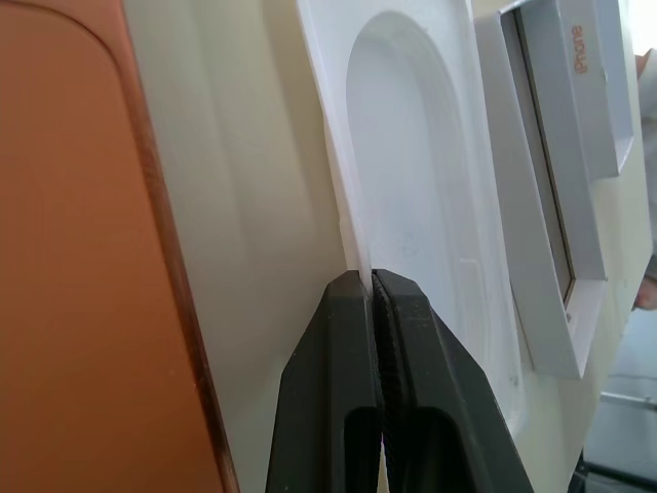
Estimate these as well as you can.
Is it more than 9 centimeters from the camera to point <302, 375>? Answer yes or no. no
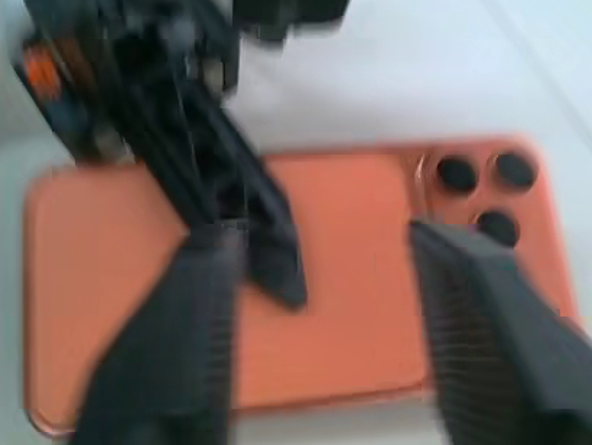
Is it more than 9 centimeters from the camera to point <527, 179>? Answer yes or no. yes
